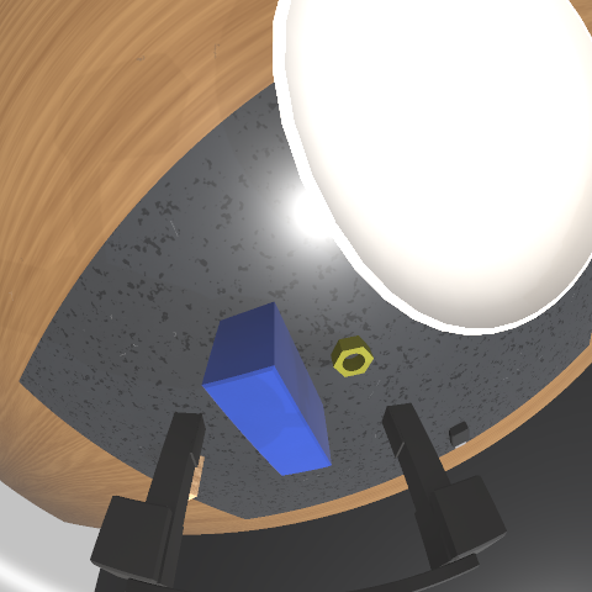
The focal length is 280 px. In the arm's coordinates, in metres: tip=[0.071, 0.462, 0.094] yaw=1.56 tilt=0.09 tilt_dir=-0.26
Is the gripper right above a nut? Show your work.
Nut: pixel (352, 363)
Spot straight below the gripper: (292, 364)
Offset right in the image ≈ 0.033 m
Offset up in the image ≈ 0.002 m
Image right, in the arm's axes = (cos(yaw), sin(yaw)) = (cos(1.56), sin(1.56)) = (0.011, 1.000)
Image up, in the arm's axes = (-sin(yaw), cos(yaw)) = (-1.000, 0.011)
Move = offset right × image right + offset up × image up = 0.033 × (0.011, 1.000) + 0.002 × (-1.000, 0.011) = (-0.002, 0.033) m
New position = tip + move = (0.071, 0.462) + (-0.002, 0.033) = (0.069, 0.495) m
Distance to move = √((-0.002)² + 0.033²) = 0.033 m
Lined up (within 0.02 m)? 0.033 ≥ 0.02, so no
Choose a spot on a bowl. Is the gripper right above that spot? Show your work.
Bowl: pixel (452, 148)
Spot straight below the gripper: (292, 364)
Offset right in the image ≈ 0.070 m
Offset up in the image ≈ 0.118 m
Image right, in the arm's axes = (cos(yaw), sin(yaw)) = (cos(1.56), sin(1.56)) = (0.011, 1.000)
Image up, in the arm's axes = (-sin(yaw), cos(yaw)) = (-1.000, 0.011)
Move = offset right × image right + offset up × image up = 0.070 × (0.011, 1.000) + 0.118 × (-1.000, 0.011) = (-0.117, 0.071) m
New position = tip + move = (0.071, 0.462) + (-0.117, 0.071) = (-0.046, 0.533) m
Distance to move = √((-0.117)² + 0.071²) = 0.137 m
Lined up (within 0.02 m)? 0.137 ≥ 0.02, so no
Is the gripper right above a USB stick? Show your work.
USB stick: pixel (459, 434)
Spot straight below the gripper: (292, 364)
Offset right in the image ≈ 0.151 m
Offset up in the image ≈ -0.091 m
Image right, in the arm's axes = (cos(yaw), sin(yaw)) = (cos(1.56), sin(1.56)) = (0.011, 1.000)
Image up, in the arm's axes = (-sin(yaw), cos(yaw)) = (-1.000, 0.011)
Move = offset right × image right + offset up × image up = 0.151 × (0.011, 1.000) + (-0.091) × (-1.000, 0.011) = (0.093, 0.150) m
New position = tip + move = (0.071, 0.462) + (0.093, 0.150) = (0.164, 0.612) m
Distance to move = √(0.093² + 0.150²) = 0.176 m
Lined up (within 0.02 m)? 0.176 ≥ 0.02, so no
